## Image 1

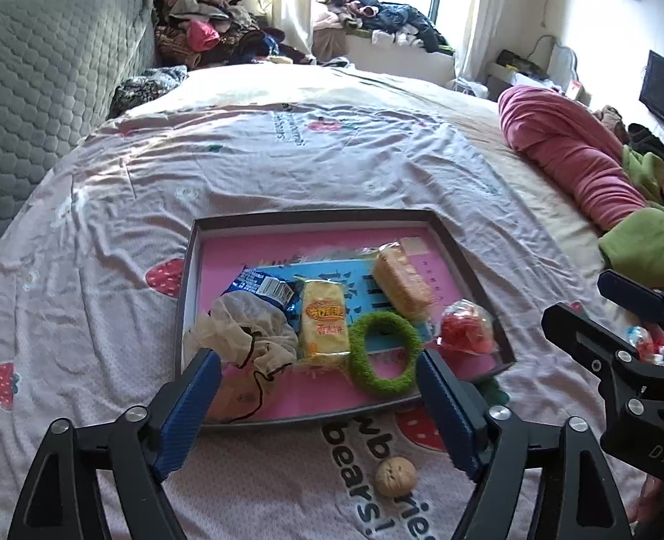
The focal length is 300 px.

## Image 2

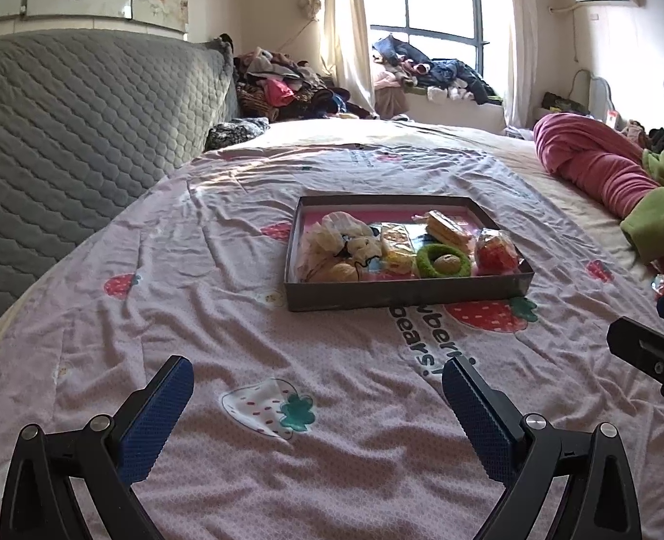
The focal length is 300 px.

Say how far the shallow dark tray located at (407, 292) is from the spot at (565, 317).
20.8 cm.

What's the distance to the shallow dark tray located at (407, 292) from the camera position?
31.1 cm.

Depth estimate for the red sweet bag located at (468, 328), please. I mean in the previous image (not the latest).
23.1 cm.

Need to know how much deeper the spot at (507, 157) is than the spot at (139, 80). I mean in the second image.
27.3 cm.

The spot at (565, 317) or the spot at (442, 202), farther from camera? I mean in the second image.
The spot at (442, 202).

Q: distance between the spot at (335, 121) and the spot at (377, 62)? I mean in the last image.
147.0 cm.

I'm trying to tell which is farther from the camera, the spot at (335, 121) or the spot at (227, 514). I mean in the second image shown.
The spot at (335, 121).

